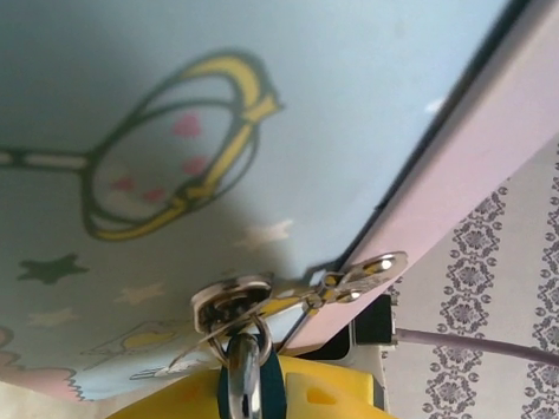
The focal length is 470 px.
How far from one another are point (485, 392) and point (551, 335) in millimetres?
131

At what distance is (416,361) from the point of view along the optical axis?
0.704m

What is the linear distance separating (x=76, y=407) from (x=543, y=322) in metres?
0.684

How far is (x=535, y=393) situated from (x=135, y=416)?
2.511 feet

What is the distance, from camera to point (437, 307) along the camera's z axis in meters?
0.726

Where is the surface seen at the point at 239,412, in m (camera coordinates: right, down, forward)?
(-0.006, 0.030, 0.066)

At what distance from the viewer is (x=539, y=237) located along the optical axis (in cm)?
74.5

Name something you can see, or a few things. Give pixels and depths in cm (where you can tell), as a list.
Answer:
- padlock (247, 418): 6.6 cm
- cartoon-dog tin box (118, 87)

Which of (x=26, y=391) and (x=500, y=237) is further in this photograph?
(x=500, y=237)

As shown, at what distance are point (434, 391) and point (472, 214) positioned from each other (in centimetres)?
28.5

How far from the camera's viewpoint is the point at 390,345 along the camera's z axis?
0.213m

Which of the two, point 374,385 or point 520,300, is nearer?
point 374,385

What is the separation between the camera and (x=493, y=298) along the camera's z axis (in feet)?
2.373

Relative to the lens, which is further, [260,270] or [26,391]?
[26,391]

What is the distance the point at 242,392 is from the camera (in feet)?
0.220

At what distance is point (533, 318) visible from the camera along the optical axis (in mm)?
711

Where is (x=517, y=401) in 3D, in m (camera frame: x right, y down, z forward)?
(0.345, 0.281, 0.678)

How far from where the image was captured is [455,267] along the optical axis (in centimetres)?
74.2
